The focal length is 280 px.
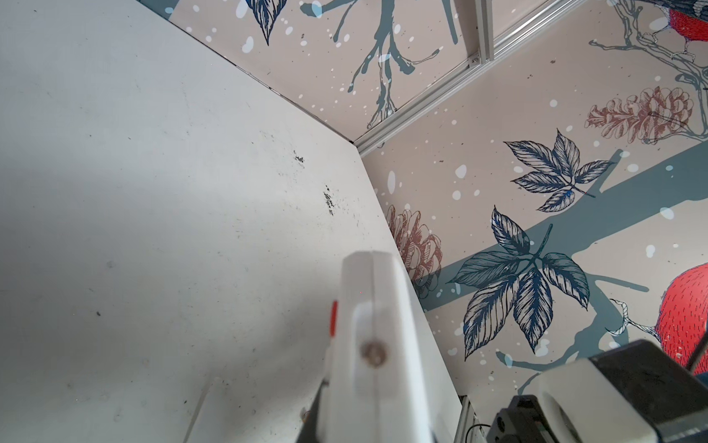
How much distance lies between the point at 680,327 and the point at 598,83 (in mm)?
502

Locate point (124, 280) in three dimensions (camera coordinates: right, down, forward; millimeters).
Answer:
(-170, 41, 215)

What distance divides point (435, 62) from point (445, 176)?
274 mm

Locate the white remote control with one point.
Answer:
(376, 372)

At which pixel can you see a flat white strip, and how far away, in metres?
(200, 429), 0.211 metres

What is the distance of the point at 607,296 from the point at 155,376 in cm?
79.0

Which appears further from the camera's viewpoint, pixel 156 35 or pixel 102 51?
pixel 156 35

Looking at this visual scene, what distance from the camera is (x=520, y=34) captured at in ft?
2.290

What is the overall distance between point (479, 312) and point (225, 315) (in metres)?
0.645

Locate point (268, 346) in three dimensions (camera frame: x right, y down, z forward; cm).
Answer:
(-8.7, 12.1, 29.3)

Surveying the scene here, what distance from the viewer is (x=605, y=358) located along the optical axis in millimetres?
109

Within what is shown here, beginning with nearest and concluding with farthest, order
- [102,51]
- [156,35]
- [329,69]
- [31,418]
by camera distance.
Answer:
[31,418]
[102,51]
[156,35]
[329,69]

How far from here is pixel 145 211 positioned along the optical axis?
25.1cm

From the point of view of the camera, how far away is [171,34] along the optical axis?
379mm

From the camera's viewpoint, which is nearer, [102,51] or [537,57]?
[102,51]

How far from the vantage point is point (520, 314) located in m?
0.669

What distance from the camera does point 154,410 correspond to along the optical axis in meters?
0.195

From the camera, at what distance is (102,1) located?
1.024ft

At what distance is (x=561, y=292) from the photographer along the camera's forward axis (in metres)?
0.630
